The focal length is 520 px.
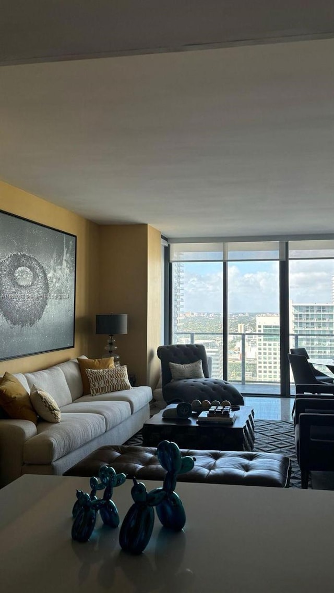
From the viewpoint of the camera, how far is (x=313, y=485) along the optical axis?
3990mm

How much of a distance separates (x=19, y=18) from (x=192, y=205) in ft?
14.4

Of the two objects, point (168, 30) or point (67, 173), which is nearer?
point (168, 30)

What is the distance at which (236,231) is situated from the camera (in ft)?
25.9

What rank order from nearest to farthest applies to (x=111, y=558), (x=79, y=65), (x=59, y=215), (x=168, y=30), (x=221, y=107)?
(x=111, y=558) → (x=168, y=30) → (x=79, y=65) → (x=221, y=107) → (x=59, y=215)

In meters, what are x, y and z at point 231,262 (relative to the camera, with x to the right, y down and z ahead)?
(1.07, -0.55, 8.55)

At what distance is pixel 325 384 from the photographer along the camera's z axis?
5.80m

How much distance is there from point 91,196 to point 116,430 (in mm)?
2413

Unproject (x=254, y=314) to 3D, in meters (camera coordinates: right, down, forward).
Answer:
(1.43, 0.30, 8.48)

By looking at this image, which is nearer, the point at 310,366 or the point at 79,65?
the point at 79,65

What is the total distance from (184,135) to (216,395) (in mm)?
3904

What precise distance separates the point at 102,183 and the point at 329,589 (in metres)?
4.39

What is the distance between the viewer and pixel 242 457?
3377 millimetres

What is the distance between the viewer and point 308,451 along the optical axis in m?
3.71

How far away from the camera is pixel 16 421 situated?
3.98 metres

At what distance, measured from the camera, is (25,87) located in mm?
2787

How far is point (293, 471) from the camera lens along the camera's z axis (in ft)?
14.3

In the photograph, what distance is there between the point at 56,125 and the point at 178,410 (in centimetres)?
274

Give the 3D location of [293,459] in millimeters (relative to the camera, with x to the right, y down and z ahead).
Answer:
(1137, 1470, 4688)

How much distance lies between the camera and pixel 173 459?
1.31 meters

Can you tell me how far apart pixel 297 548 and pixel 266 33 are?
1.50m

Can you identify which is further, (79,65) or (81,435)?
(81,435)

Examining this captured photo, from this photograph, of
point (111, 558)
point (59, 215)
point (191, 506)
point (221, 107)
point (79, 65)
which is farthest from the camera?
point (59, 215)
